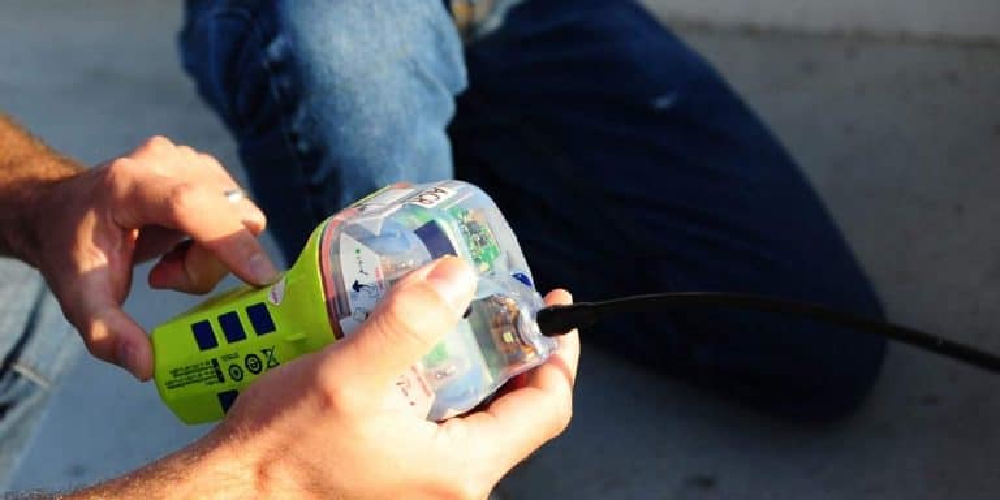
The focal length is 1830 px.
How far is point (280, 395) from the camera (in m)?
0.70
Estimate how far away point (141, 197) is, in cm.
84.1
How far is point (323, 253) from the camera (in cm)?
73.5
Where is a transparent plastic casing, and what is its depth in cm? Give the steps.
Pixel: (416, 244)
Endpoints: (363, 199), (517, 374)
Size in the image = √((517 - 363)² + (374 - 199)²) = 233 px
Physical size ≈ 9.3 cm
Depth = focal length · physical size / size in the image = 1830 · 9.3 / 233 = 73.0 cm
